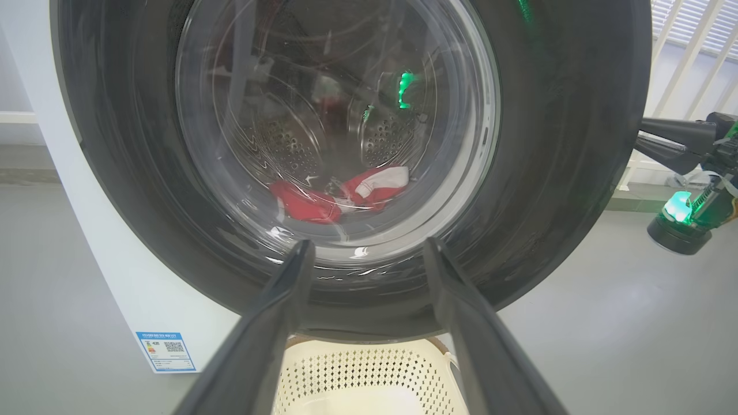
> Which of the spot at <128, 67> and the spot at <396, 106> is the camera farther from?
spot at <396, 106>
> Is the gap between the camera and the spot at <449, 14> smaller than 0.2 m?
No.
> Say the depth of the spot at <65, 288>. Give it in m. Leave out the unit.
0.630
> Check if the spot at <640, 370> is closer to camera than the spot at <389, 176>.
No.
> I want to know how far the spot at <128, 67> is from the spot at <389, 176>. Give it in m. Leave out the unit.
0.307
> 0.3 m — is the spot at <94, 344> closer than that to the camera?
No.
